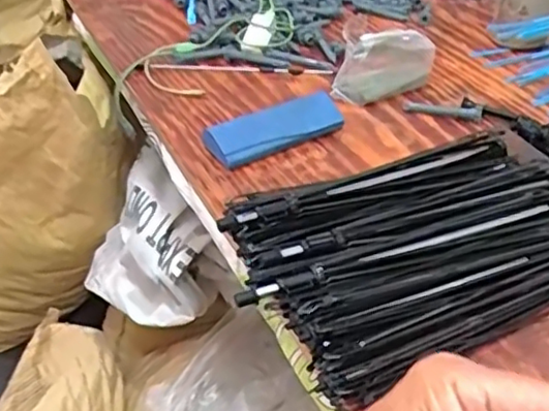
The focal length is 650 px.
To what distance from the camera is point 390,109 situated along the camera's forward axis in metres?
0.82

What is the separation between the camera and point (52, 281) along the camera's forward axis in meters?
1.26

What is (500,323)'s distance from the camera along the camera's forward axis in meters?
0.54

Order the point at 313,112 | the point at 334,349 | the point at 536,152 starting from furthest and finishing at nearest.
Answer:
1. the point at 313,112
2. the point at 536,152
3. the point at 334,349

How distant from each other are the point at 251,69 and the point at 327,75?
0.11 meters

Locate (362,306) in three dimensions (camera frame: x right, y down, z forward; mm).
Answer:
(70, 81, 519)

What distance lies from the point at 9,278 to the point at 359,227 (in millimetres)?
892

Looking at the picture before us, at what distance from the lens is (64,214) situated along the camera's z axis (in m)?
1.16

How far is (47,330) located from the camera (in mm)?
1131

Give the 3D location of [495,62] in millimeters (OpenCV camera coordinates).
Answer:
(314, -203, 915)

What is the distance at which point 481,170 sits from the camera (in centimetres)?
65.3

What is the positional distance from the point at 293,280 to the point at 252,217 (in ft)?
0.28

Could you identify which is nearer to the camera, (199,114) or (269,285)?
(269,285)

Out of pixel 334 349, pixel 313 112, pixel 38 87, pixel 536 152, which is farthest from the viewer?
pixel 38 87

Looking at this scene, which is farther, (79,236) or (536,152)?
(79,236)

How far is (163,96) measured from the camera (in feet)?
2.78

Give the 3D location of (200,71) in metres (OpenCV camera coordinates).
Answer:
(-0.104, -0.187, 0.908)

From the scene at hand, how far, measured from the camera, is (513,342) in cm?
53.1

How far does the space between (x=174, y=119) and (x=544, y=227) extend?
44.5 cm

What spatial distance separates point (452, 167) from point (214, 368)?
0.43m

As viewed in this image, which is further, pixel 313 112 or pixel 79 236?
pixel 79 236

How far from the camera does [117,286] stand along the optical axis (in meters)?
1.08

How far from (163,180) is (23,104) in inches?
10.08
